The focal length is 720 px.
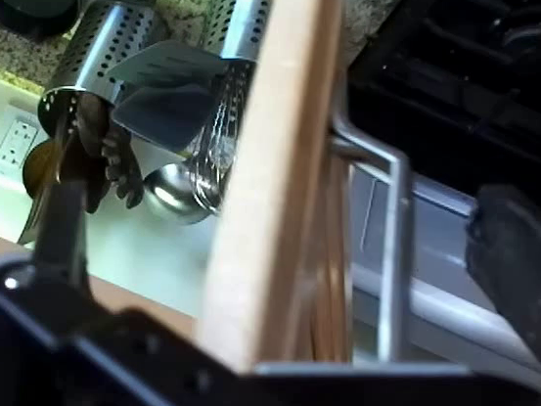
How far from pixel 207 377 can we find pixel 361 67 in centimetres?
89.1

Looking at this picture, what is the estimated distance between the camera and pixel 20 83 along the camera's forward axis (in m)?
0.990

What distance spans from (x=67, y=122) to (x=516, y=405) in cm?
80.7

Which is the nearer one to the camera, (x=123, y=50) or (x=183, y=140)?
(x=183, y=140)

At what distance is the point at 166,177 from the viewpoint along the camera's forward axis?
34.48 inches

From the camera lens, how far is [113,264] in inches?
33.29

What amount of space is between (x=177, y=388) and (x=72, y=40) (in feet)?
2.941

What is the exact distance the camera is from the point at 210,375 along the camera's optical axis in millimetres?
88

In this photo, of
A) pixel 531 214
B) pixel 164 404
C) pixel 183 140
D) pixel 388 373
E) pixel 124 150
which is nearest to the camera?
pixel 164 404

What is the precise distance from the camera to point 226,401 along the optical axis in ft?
0.273

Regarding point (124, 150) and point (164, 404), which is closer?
point (164, 404)

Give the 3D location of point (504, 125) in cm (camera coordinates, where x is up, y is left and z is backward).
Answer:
(10.3, -29.9, -99.6)

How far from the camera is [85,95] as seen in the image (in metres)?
0.832

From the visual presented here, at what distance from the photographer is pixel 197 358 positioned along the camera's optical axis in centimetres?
9.1

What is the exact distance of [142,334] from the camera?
9.4 cm

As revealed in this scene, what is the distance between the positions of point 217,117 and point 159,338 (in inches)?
25.65

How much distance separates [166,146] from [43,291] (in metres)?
0.594

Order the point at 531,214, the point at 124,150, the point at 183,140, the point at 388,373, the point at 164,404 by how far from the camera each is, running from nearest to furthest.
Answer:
the point at 164,404, the point at 388,373, the point at 531,214, the point at 183,140, the point at 124,150

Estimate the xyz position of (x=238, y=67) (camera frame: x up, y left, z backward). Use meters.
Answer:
(0.137, 0.033, -0.717)

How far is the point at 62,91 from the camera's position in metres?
0.856

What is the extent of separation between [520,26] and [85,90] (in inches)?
19.83

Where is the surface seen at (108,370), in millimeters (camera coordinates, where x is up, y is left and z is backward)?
(-20, 20, -87)

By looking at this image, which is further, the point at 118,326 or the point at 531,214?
the point at 531,214
